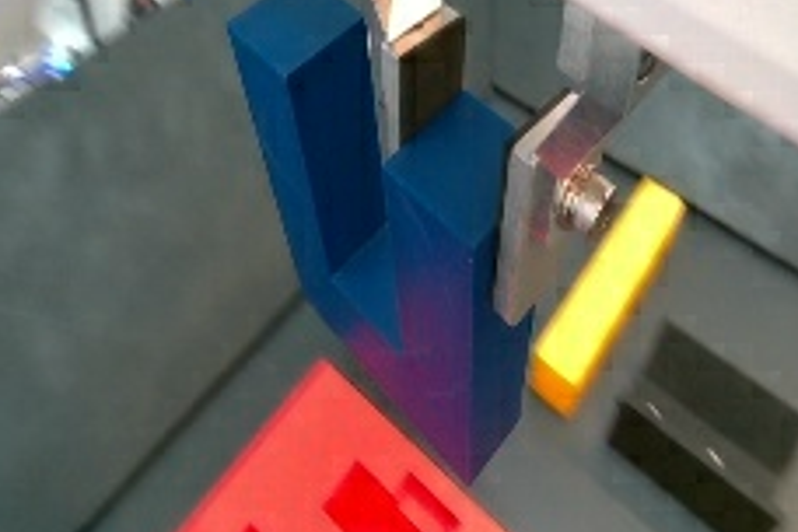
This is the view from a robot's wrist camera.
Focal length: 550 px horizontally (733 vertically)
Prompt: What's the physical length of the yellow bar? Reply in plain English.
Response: Measured along its longest side, the yellow bar is about 202 mm.

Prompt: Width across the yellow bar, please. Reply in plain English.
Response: The yellow bar has a width of 51 mm.

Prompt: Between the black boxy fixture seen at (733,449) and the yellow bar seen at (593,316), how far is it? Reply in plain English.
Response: The 3D distance between the yellow bar seen at (593,316) and the black boxy fixture seen at (733,449) comes to 131 mm.

